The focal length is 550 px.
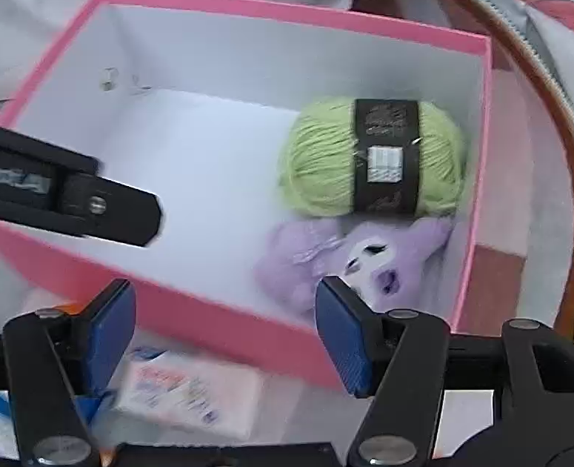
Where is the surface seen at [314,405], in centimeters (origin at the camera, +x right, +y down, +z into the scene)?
(1.8, 10.5, 32.6)

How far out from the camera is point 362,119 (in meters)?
0.332

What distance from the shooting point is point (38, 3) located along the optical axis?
1.308 feet

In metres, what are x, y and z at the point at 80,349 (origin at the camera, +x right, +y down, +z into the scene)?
(-0.037, 0.022, 0.095)

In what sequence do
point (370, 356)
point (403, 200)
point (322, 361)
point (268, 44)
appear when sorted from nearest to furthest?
point (370, 356), point (322, 361), point (403, 200), point (268, 44)

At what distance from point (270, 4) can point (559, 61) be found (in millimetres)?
188

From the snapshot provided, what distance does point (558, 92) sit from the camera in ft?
0.996

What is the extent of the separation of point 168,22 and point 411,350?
354 mm

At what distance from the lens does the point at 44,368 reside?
0.076 m

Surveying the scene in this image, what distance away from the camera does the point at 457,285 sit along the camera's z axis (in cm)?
24.9

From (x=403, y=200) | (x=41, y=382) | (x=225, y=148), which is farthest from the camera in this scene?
(x=225, y=148)

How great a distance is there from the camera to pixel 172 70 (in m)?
0.428

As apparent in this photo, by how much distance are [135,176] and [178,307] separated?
0.565 feet

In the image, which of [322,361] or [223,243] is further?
[223,243]

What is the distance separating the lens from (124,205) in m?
0.155

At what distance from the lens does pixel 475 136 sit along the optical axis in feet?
1.000

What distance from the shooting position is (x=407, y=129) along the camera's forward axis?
0.326m

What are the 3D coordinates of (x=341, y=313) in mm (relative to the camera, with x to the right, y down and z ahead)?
(12, 17, 117)

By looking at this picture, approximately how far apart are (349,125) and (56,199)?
23.6cm

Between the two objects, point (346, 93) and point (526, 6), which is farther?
point (346, 93)

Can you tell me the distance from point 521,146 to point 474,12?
98 millimetres

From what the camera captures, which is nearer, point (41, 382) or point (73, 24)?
point (41, 382)

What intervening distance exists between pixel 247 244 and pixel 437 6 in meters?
0.218
